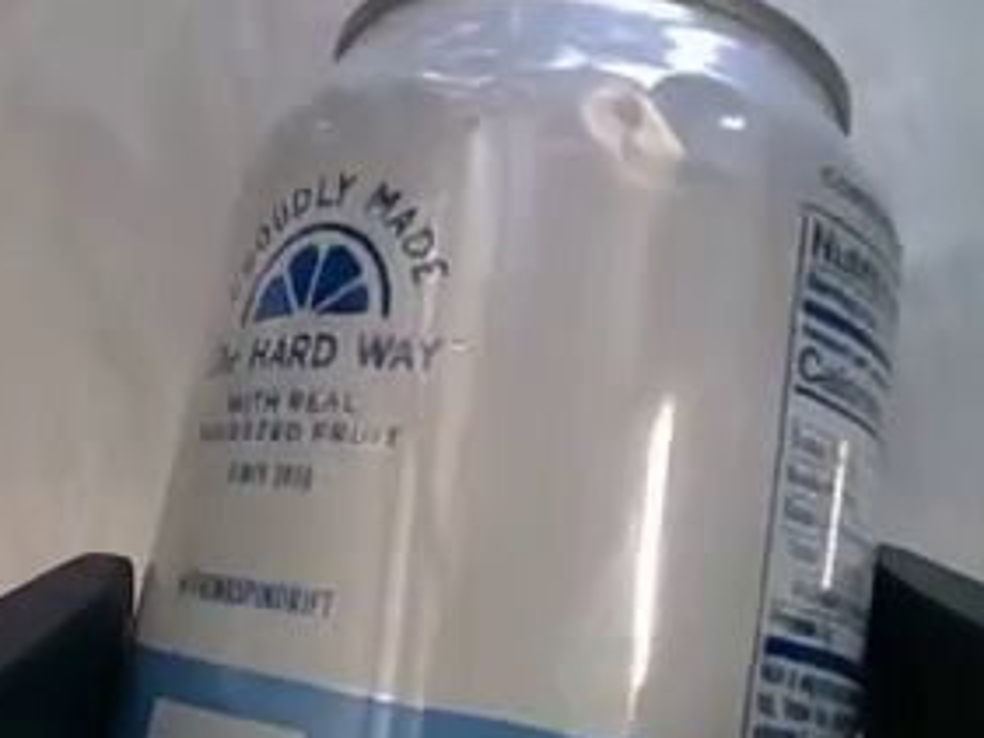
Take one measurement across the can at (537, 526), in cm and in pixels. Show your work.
Real size ≈ 5.6 cm
Edges: (180, 455), (867, 592)
Apparent size = sqrt((867 - 180)^2 + (592 - 455)^2) = 701 px
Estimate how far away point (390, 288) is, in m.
0.084
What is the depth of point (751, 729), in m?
0.081
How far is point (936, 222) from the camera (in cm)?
13.9
